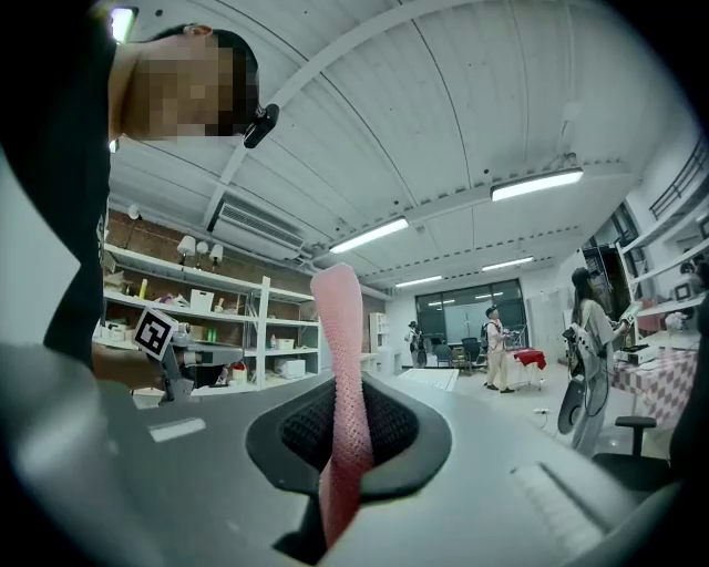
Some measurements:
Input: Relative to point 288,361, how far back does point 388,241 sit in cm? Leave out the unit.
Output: 82
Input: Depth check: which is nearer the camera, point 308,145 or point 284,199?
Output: point 308,145
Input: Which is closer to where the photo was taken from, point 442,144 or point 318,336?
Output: point 442,144
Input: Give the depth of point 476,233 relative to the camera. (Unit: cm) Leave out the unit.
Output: 257
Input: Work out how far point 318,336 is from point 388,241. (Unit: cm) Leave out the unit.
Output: 208
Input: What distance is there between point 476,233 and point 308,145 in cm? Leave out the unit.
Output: 297
